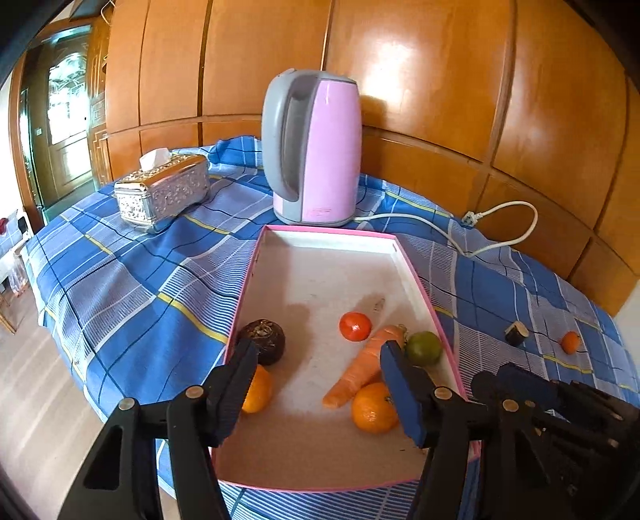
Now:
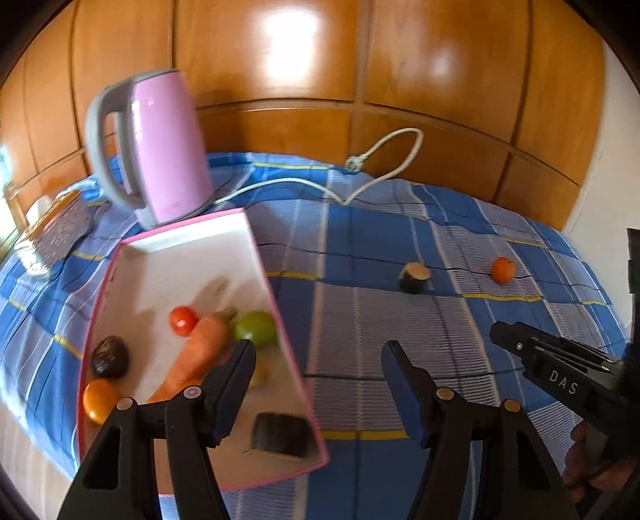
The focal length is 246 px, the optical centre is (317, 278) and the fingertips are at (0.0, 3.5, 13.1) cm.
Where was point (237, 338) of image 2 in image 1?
[414, 354]
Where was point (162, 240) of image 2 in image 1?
[311, 239]
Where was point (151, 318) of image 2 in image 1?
[305, 314]
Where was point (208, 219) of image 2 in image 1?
[364, 236]
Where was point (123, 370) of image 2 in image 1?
[276, 359]
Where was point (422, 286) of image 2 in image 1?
[520, 342]
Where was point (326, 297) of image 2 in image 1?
[460, 334]
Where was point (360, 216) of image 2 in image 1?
[479, 270]
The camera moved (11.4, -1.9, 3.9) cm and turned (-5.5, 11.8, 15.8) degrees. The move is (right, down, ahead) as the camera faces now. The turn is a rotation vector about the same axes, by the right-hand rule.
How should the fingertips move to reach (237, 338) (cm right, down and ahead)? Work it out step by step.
Same point in image 1: (414, 354)
Lens distortion: too large to triangulate
Depth ≈ 17.9 cm
Right of the camera ≈ -6.2 cm
Down from the camera ≈ 4.6 cm
Offset = (right, down, depth) - fingertips = (-6.2, 4.6, 17.9) - (0.0, 3.5, 13.1) = (-6.2, 1.1, 4.8) cm
Would closing now pinch that exact spot? no
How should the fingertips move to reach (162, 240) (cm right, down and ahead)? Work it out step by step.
Same point in image 1: (311, 239)
Lens distortion: too large to triangulate
Depth ≈ 27.9 cm
Right of the camera ≈ -20.8 cm
Down from the camera ≈ -5.2 cm
Offset = (right, down, depth) - fingertips = (-20.8, -5.2, 27.9) - (0.0, 3.5, 13.1) = (-20.8, -8.7, 14.8) cm
Would closing now pinch that exact spot? no
